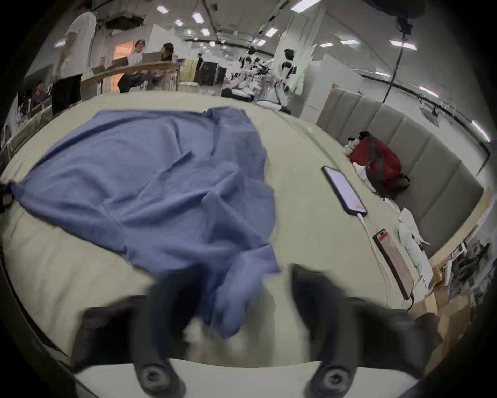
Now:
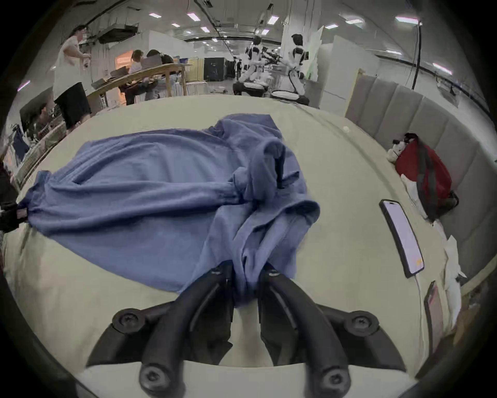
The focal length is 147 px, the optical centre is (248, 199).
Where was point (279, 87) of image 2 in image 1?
[265, 97]
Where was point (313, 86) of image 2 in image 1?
[296, 99]
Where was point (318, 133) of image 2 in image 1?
[282, 128]
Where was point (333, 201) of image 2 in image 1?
[279, 156]
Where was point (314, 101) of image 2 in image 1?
[296, 113]
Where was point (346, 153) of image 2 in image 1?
[301, 141]
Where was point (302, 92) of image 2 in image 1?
[285, 104]
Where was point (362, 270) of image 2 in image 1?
[296, 188]
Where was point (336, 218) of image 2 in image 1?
[279, 162]
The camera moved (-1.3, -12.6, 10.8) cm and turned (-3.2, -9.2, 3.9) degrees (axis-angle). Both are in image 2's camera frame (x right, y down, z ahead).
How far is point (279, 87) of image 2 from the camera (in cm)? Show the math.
Match in image 1: (265, 97)
Lens distortion: too large to triangulate
Estimated depth ≈ 273.2 cm
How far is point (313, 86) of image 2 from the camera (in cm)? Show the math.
Match in image 1: (296, 99)
Lens distortion: too large to triangulate
Estimated depth ≈ 234.4 cm
